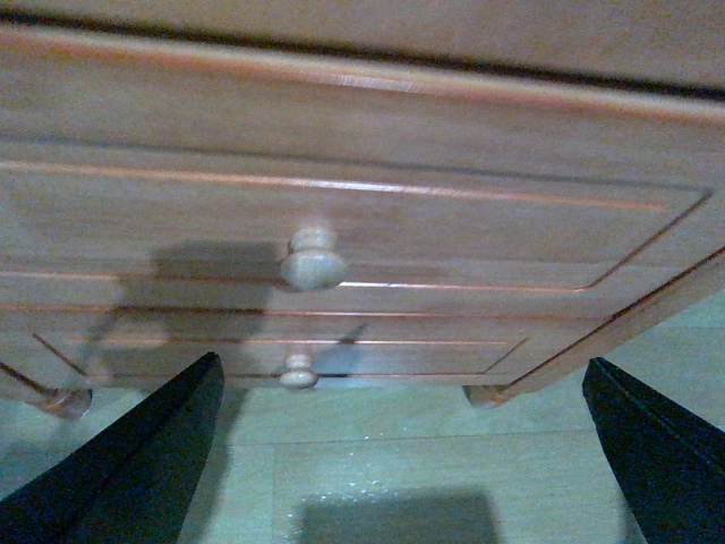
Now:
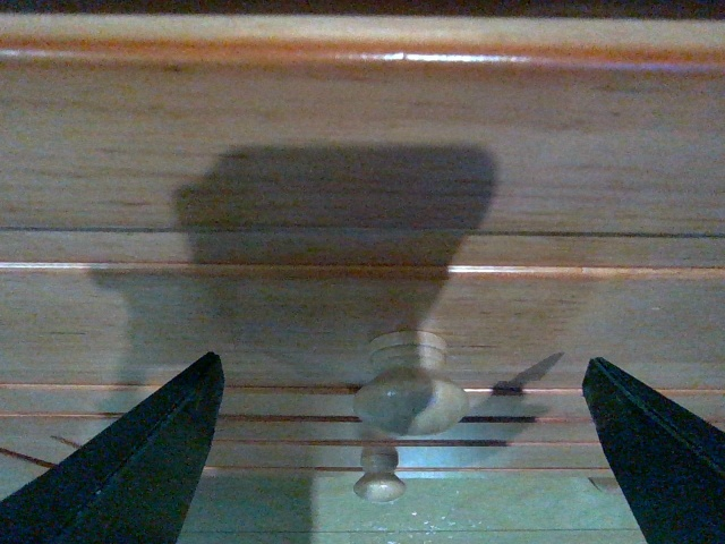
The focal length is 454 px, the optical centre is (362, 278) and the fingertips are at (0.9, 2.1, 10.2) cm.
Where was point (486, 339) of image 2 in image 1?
[358, 230]
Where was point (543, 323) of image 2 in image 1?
[393, 223]
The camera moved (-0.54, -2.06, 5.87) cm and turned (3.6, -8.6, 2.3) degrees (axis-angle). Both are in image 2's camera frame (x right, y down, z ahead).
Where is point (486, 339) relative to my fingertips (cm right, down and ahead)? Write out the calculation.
Match in image 1: (358, 230)
Lens distortion: small
Corrected for the turn = (358, 230) rotated by (-3.6, 8.6, -2.3) degrees = (425, 257)
Parallax in y = 257 - 339 = -82 px
Pixels from centre = 257 - 278 = -21 px
Depth = (focal length * move down - pixels from centre * move ahead) / parallax = (454 * (-2.06) - (-21) * 5.87) / (-82) = (-935.24 - (-123.27)) / (-82) = -811.97 / (-82) = 9.9 cm
Right of the camera = (x - centre x) * depth / focal length = (486 - 362) * 9.9 / 454 = 2.7 cm
Down from the camera = (y - centre y) * depth / focal length = (339 - 278) * 9.9 / 454 = 1.3 cm
Offset = (right, down, depth) - fingertips = (2.7, 1.3, 9.9) - (0.9, 2.1, 10.2) = (1.8, -0.8, -0.3) cm
Between the fingers? yes
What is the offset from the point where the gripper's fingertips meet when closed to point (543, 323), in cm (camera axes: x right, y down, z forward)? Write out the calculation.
Match in image 1: (393, 223)
Lens distortion: small
Corrected for the turn = (393, 223) rotated by (-3.6, 8.6, -2.3) degrees = (461, 248)
Parallax in x = 461 - 543 = -82 px
Pixels from centre = 461 - 362 = 99 px
Depth = (focal length * move right - pixels from centre * move ahead) / parallax = (454 * (-0.54) - 99 * 5.87) / (-82) = (-245.16 - 581.13) / (-82) = -826.29 / (-82) = 10.1 cm
Right of the camera = (x - centre x) * depth / focal length = (543 - 362) * 10.1 / 454 = 4.0 cm
Down from the camera = (y - centre y) * depth / focal length = (323 - 278) * 10.1 / 454 = 1.0 cm
Offset = (right, down, depth) - fingertips = (4.0, 1.0, 10.1) - (0.9, 2.1, 10.2) = (3.1, -1.1, -0.1) cm
Between the fingers? maybe
